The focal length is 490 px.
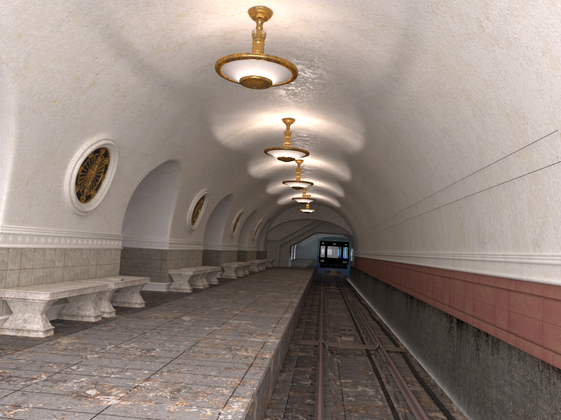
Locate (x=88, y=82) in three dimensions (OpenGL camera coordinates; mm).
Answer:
(-2344, 1562, -5931)

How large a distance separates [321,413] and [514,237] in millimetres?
3010

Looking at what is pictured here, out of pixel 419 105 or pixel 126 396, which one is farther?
pixel 419 105

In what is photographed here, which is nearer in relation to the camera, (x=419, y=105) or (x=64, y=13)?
(x=64, y=13)

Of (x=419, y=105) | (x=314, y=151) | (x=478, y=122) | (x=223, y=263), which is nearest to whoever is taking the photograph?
(x=478, y=122)

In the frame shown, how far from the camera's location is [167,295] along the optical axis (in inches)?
412

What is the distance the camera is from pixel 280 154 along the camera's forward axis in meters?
10.5

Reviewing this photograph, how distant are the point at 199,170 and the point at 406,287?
5606mm

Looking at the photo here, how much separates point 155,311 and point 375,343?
560 centimetres

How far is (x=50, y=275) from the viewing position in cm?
652

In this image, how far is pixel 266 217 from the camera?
26189 mm

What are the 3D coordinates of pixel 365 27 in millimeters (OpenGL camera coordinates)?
(978, 2112, -5615)

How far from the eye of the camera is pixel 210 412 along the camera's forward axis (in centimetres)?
331

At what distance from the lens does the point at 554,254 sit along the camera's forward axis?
13.4 feet

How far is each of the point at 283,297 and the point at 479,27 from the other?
328 inches

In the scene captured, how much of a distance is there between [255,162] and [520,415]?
35.1 feet

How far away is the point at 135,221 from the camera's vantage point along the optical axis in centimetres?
1154

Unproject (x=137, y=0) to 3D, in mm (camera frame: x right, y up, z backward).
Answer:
(-1532, 2246, -5194)

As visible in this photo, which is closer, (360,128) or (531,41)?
(531,41)

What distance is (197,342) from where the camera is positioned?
5.63m

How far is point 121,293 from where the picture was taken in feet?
27.5

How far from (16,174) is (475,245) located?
5648 mm

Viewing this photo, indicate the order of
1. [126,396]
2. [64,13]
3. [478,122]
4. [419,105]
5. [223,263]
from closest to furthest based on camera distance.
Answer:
[126,396] → [64,13] → [478,122] → [419,105] → [223,263]
